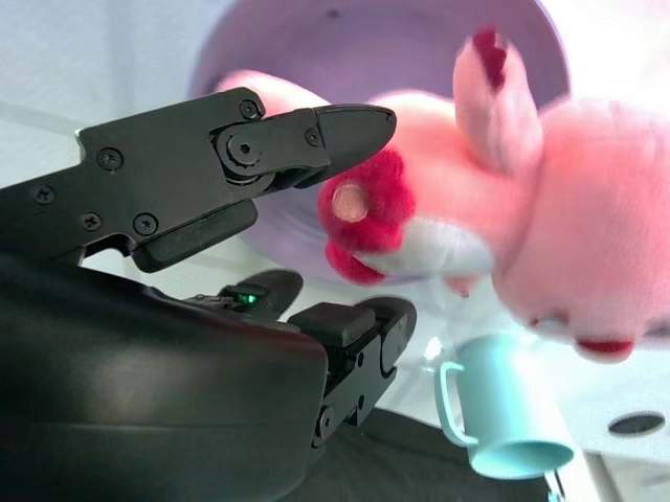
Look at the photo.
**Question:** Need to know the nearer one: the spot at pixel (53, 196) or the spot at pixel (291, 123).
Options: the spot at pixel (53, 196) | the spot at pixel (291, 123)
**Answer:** the spot at pixel (53, 196)

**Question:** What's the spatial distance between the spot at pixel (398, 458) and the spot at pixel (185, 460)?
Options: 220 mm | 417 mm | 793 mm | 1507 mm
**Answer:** 793 mm

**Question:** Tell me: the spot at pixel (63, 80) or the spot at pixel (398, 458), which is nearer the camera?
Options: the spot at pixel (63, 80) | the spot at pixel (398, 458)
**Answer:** the spot at pixel (63, 80)

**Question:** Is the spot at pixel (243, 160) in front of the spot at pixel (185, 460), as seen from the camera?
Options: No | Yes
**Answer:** No

